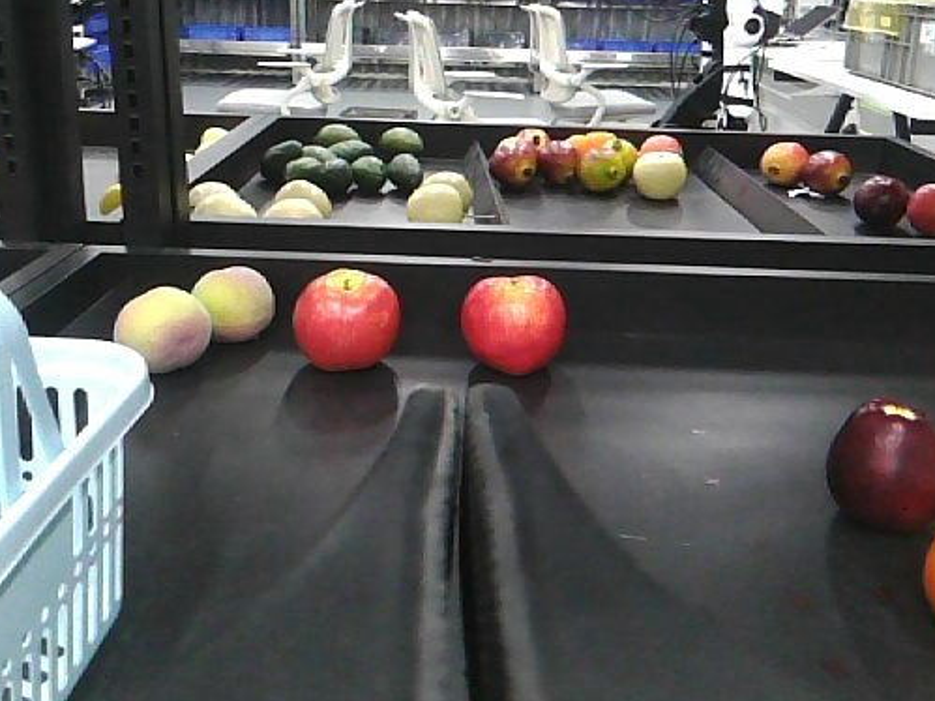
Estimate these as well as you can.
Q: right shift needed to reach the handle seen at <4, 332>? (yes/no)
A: No
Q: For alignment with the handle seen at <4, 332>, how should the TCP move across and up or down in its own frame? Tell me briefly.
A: The gripper should go 17.5 centimeters left and 10.0 centimeters down.
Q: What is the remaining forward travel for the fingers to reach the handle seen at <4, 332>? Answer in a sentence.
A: The approach-axis offset between the TCP and the handle seen at <4, 332> is 22.4 centimeters.
